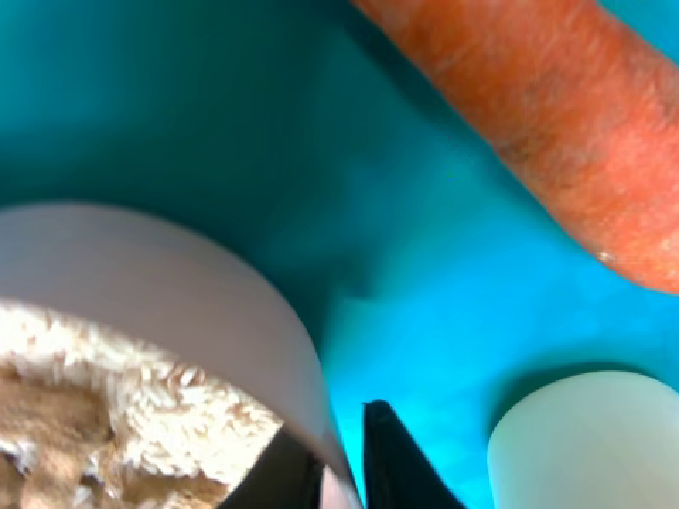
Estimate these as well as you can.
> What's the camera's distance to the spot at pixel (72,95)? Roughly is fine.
9 centimetres
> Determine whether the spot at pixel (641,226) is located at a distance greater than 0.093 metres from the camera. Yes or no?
no
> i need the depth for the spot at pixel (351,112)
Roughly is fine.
9 centimetres
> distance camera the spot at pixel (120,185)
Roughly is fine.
10 centimetres
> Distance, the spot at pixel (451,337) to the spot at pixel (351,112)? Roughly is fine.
6 centimetres
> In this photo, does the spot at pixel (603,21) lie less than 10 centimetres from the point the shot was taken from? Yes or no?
yes
